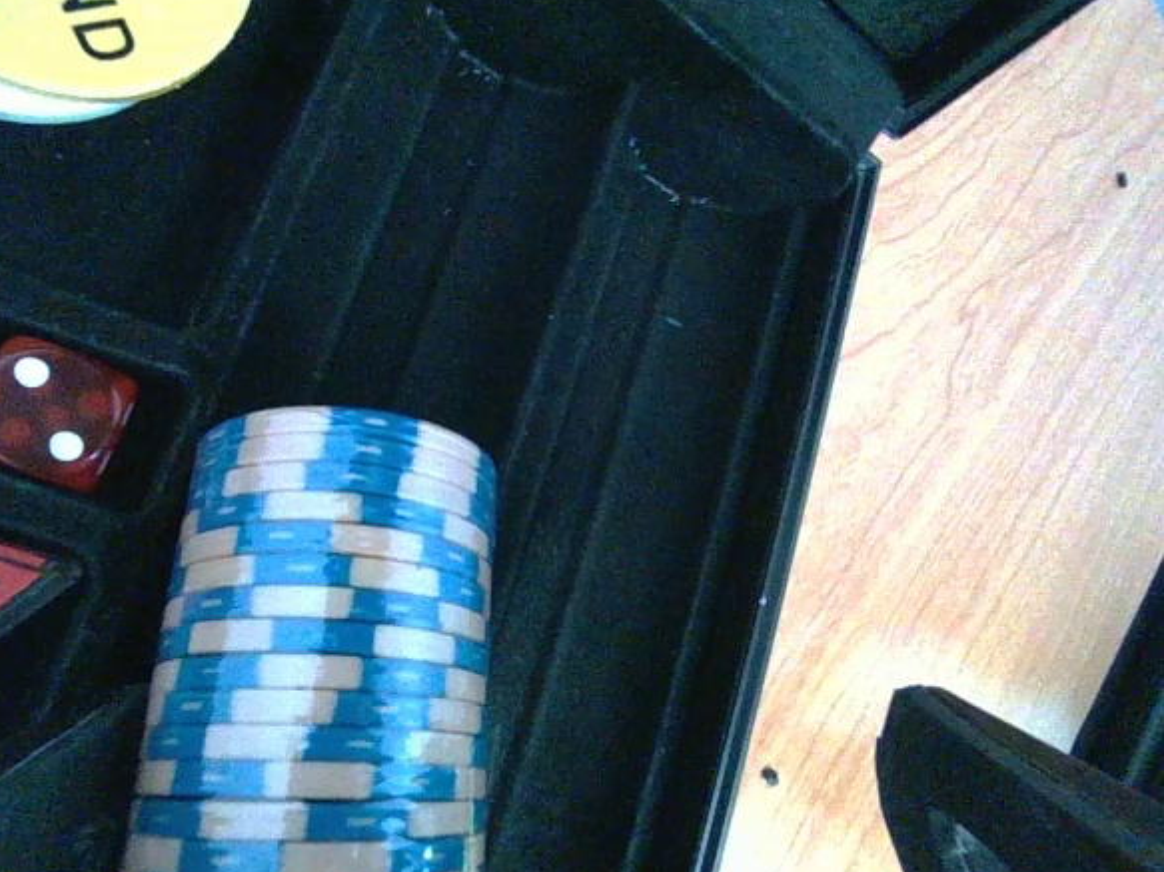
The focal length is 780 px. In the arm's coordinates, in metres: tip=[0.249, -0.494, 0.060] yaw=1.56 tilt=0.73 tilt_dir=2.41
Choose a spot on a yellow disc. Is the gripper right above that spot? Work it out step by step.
Yellow disc: pixel (110, 36)
Spot straight below the gripper: (411, 685)
Offset right in the image ≈ -0.048 m
Offset up in the image ≈ 0.085 m
Image right, in the arm's axes = (cos(yaw), sin(yaw)) = (cos(1.56), sin(1.56)) = (0.011, 1.000)
Image up, in the arm's axes = (-sin(yaw), cos(yaw)) = (-1.000, 0.011)
Move = offset right × image right + offset up × image up = -0.048 × (0.011, 1.000) + 0.085 × (-1.000, 0.011) = (-0.086, -0.047) m
Target = tip + move = (0.249, -0.494) + (-0.086, -0.047) = (0.163, -0.541) m
Distance to move = √((-0.086)² + (-0.047)²) = 0.098 m
Lined up (within 0.02 m)? 0.098 ≥ 0.02, so no
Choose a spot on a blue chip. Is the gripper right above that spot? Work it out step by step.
Blue chip: pixel (252, 635)
Spot straight below the gripper: (411, 685)
Offset right in the image ≈ -0.032 m
Offset up in the image ≈ 0.015 m
Image right, in the arm's axes = (cos(yaw), sin(yaw)) = (cos(1.56), sin(1.56)) = (0.011, 1.000)
Image up, in the arm's axes = (-sin(yaw), cos(yaw)) = (-1.000, 0.011)
Move = offset right × image right + offset up × image up = -0.032 × (0.011, 1.000) + 0.015 × (-1.000, 0.011) = (-0.015, -0.032) m
Target = tip + move = (0.249, -0.494) + (-0.015, -0.032) = (0.234, -0.526) m
Distance to move = √((-0.015)² + (-0.032)²) = 0.035 m
Lined up (within 0.02 m)? 0.035 ≥ 0.02, so no
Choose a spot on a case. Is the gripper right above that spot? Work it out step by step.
Case: pixel (546, 216)
Spot straight below the gripper: (411, 685)
Offset right in the image ≈ 0.022 m
Offset up in the image ≈ 0.080 m
Image right, in the arm's axes = (cos(yaw), sin(yaw)) = (cos(1.56), sin(1.56)) = (0.011, 1.000)
Image up, in the arm's axes = (-sin(yaw), cos(yaw)) = (-1.000, 0.011)
Move = offset right × image right + offset up × image up = 0.022 × (0.011, 1.000) + 0.080 × (-1.000, 0.011) = (-0.080, 0.023) m
Target = tip + move = (0.249, -0.494) + (-0.080, 0.023) = (0.169, -0.471) m
Distance to move = √((-0.080)² + 0.023²) = 0.083 m
Lined up (within 0.02 m)? 0.083 ≥ 0.02, so no
